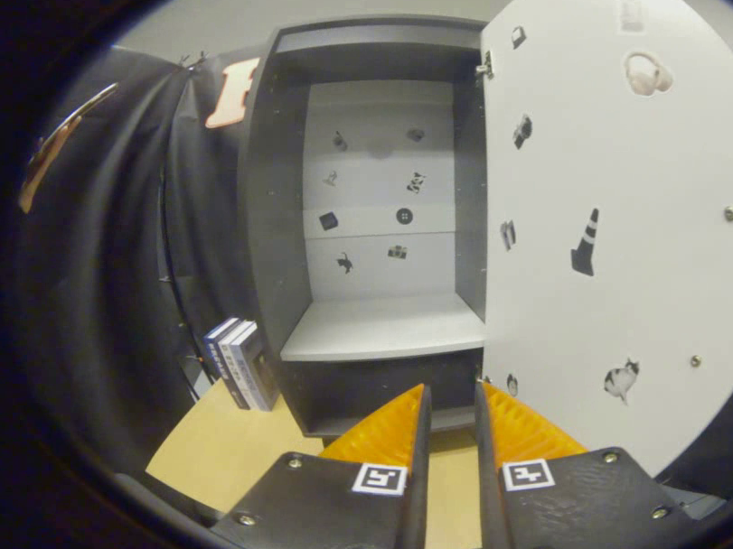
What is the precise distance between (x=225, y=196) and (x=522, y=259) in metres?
0.856

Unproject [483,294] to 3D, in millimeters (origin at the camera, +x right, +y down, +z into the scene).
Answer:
(198, 41, 479)

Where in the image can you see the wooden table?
(230, 460)

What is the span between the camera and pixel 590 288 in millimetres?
187

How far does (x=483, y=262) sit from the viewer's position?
467 millimetres

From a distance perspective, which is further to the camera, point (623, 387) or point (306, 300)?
point (306, 300)

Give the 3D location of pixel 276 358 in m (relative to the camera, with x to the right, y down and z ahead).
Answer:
(-0.149, 0.146, 0.437)

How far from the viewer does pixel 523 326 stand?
12.07 inches

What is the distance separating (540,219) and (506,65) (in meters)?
0.254

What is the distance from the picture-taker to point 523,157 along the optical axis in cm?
27.0

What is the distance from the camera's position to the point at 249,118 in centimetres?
33.6

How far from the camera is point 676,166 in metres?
0.087

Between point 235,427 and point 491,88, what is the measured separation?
0.992 metres

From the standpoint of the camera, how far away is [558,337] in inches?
9.31

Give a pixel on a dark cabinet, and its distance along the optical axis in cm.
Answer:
(266, 207), 43.9 cm

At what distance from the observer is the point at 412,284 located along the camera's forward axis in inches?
27.68

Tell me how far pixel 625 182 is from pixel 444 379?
0.597 m

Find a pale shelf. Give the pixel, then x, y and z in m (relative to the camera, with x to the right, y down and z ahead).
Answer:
[383,329], at (0.028, 0.111, 0.522)

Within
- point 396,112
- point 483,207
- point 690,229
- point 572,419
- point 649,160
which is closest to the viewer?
point 690,229

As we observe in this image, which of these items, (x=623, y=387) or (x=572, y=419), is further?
(x=572, y=419)
